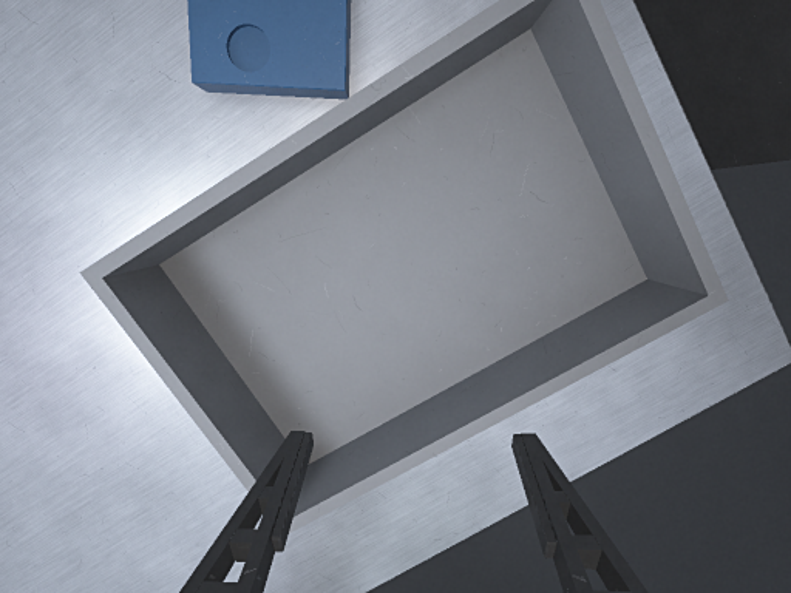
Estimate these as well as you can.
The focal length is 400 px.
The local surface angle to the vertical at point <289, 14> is 90°.
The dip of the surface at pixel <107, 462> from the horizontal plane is 0°.
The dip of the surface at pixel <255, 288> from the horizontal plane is 0°.
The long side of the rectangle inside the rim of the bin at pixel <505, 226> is 9.9 inches.
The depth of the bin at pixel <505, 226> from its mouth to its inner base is 1.9 inches.
